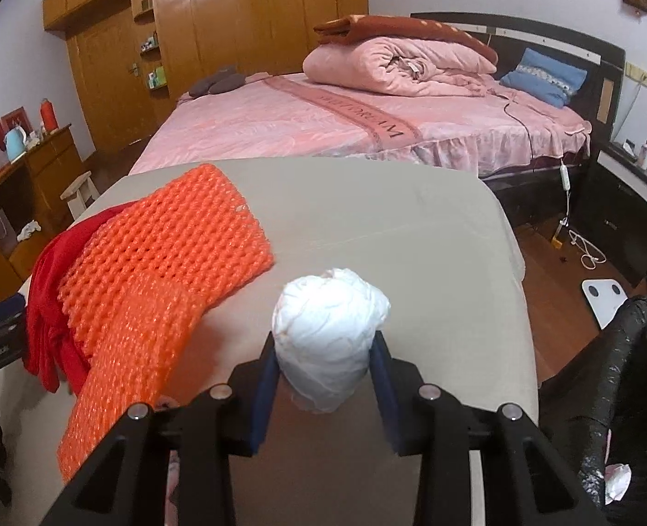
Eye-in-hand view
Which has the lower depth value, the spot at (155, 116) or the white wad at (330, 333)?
The white wad at (330, 333)
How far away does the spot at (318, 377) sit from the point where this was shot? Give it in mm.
Approximately 100 mm
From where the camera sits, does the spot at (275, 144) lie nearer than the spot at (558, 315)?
Yes
